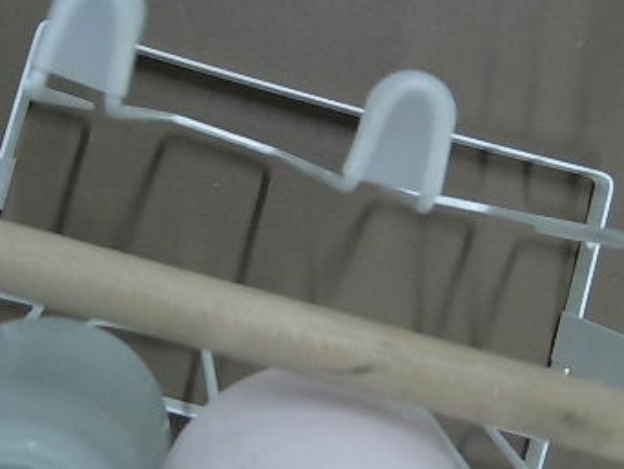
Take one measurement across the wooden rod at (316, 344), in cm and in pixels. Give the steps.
Real size ~ 1.2 cm
Edges: (309, 373), (326, 309)
Apparent size = sqrt((326 - 309)**2 + (373 - 309)**2) = 66 px
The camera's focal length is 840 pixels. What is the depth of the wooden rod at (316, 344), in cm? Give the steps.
Distance = focal length * real size / apparent size = 840 * 1.2 / 66 = 15.3 cm
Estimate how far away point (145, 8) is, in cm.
32.7
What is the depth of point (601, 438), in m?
0.16
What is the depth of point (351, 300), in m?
0.33
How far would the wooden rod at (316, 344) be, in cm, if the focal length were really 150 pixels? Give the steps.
Distance = focal length * real size / apparent size = 150 * 1.2 / 66 = 2.7 cm
